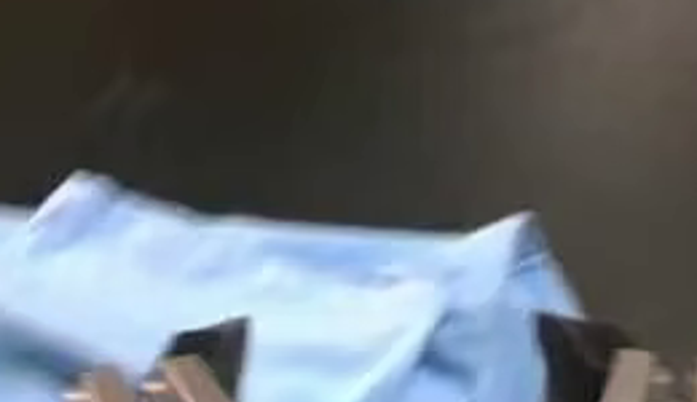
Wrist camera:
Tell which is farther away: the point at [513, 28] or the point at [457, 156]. point at [513, 28]
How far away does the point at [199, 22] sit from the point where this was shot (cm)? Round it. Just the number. 48
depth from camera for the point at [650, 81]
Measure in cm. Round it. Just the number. 45
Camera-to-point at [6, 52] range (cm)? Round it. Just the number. 46
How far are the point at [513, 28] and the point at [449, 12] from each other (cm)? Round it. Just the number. 4
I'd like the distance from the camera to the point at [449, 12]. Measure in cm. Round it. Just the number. 50
